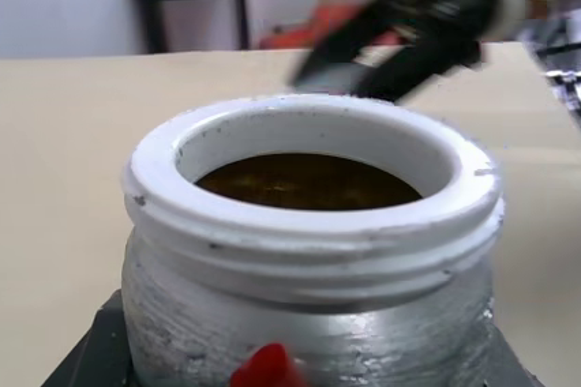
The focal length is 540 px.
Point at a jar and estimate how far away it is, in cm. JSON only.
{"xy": [375, 296], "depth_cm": 5.3}
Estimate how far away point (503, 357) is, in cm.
6.8
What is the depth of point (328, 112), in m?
0.07
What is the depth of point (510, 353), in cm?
6.9
